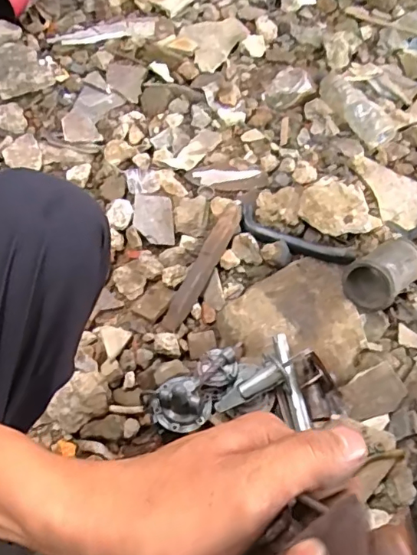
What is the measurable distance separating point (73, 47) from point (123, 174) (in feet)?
1.080

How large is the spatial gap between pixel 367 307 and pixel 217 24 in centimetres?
66.6

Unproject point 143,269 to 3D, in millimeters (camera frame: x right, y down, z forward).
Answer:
(-101, -13, 786)

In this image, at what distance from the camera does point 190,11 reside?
3.407 ft

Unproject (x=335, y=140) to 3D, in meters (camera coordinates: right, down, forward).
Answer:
(0.239, -0.259, 0.948)

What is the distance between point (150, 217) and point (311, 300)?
0.293 meters

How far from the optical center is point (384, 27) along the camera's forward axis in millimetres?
1070

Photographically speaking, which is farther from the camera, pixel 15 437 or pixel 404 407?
pixel 404 407

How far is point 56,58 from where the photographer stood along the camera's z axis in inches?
38.36

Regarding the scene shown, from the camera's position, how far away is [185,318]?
2.501 ft

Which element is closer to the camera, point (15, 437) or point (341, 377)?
point (15, 437)

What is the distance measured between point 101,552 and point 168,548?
0.029 meters

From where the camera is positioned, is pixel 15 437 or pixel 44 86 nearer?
pixel 15 437

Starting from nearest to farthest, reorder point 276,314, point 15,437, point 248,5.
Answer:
point 15,437
point 276,314
point 248,5

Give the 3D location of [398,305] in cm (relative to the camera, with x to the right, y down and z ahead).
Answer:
(29.5, 4.2, 78.7)

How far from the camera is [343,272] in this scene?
774 mm

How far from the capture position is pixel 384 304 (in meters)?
0.748

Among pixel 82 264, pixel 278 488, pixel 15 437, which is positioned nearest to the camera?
pixel 278 488

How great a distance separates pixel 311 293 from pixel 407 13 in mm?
721

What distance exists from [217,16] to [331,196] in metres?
0.495

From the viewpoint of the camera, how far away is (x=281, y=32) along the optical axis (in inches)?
40.85

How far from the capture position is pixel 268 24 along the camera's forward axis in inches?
41.04

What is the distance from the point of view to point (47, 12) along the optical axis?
1027mm
